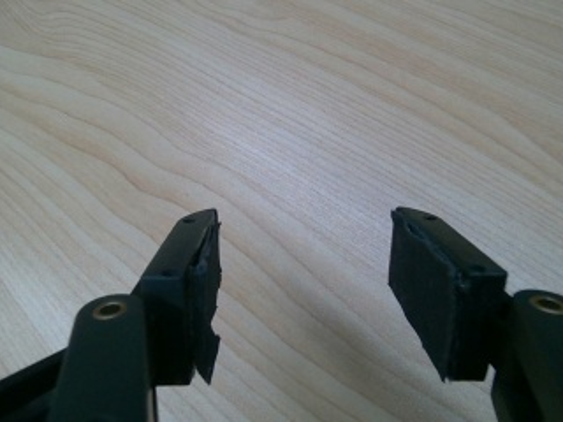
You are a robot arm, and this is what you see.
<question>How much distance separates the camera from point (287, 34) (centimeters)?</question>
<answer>21.4 cm</answer>
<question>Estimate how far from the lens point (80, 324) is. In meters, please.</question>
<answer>0.061 m</answer>
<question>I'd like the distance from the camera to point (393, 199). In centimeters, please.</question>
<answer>16.4 cm</answer>
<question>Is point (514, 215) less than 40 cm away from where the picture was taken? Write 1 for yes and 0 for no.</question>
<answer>1</answer>
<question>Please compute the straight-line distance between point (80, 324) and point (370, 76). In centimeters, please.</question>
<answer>17.7 cm</answer>
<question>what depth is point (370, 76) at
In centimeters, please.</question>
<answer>19.4 cm</answer>
